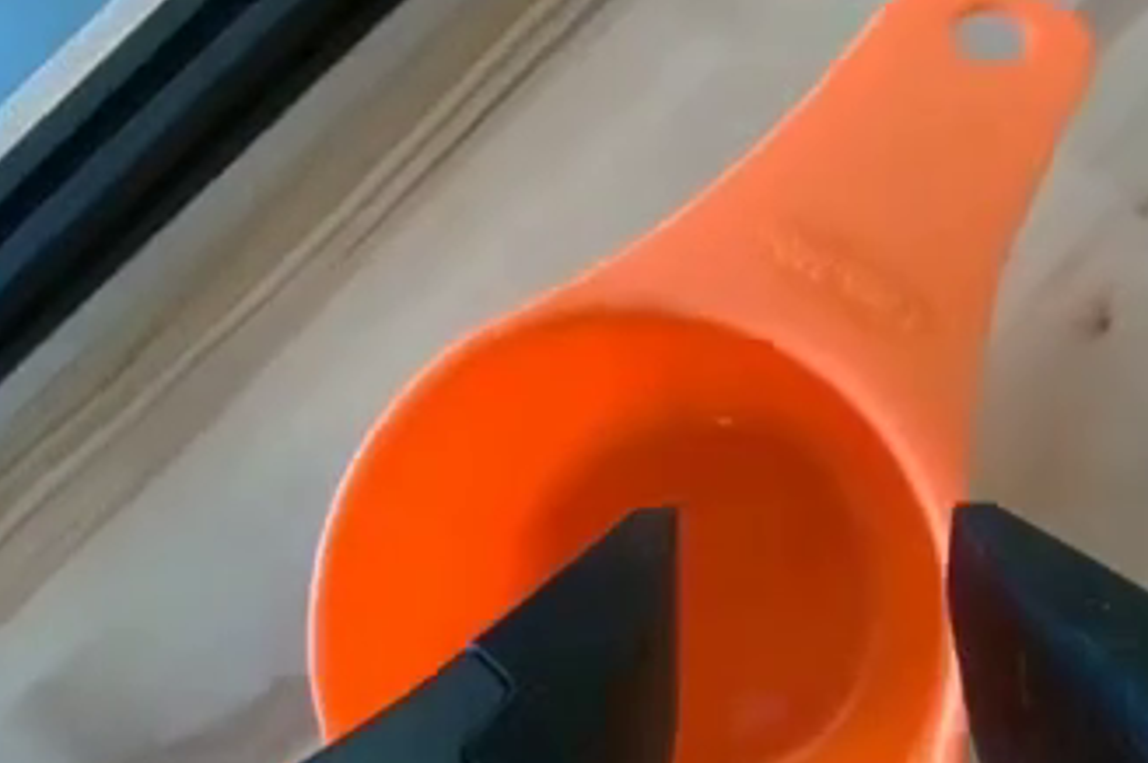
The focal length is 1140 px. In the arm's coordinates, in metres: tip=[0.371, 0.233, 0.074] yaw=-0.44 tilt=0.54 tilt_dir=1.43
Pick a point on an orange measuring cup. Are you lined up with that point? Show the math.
Orange measuring cup: at (729, 383)
Where the gripper would land: (871, 557)
Offset right in the picture ≈ -0.020 m
Offset up in the picture ≈ 0.026 m
Picture right, in the arm's axes = (cos(yaw), sin(yaw)) = (cos(-0.44), sin(-0.44)) = (0.905, -0.426)
Picture up, in the arm's axes = (-sin(yaw), cos(yaw)) = (0.426, 0.905)
Move = offset right × picture right + offset up × picture up = -0.020 × (0.905, -0.426) + 0.026 × (0.426, 0.905) = (-0.007, 0.032) m
Target = tip + move = (0.371, 0.233) + (-0.007, 0.032) = (0.364, 0.265) m
Length of the move = √((-0.007)² + 0.032²) = 0.033 m
Lined up (within 0.02 m)? 0.033 ≥ 0.02, so no
